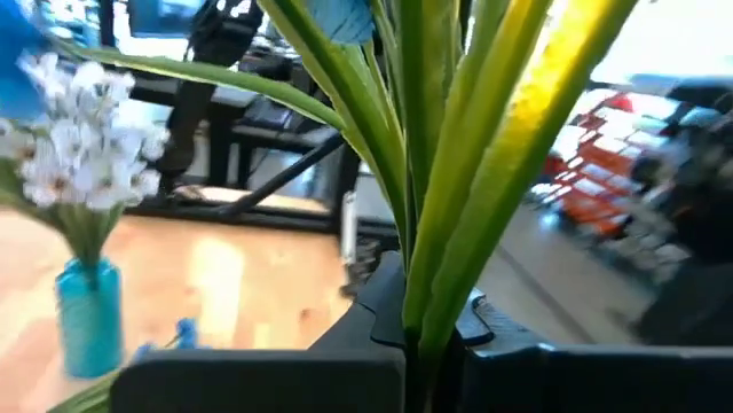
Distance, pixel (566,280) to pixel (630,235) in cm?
Roughly 102.0 centimeters
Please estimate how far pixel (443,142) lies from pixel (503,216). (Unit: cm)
Roughly 1.6 centimeters
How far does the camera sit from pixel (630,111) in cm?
Roughly 375.9 centimeters
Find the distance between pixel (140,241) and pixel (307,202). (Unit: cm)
Roughly 39.9 centimeters
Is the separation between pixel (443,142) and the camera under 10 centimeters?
Yes
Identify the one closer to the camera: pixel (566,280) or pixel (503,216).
Pixel (503,216)
